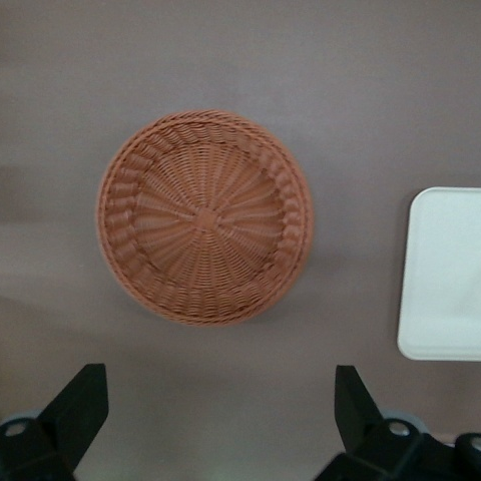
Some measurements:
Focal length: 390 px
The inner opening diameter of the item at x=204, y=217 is 27.4 centimeters.
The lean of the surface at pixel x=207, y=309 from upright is 38°.
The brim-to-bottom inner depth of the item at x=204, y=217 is 4.8 centimeters.
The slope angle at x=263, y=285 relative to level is 51°.
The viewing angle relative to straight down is 10°.
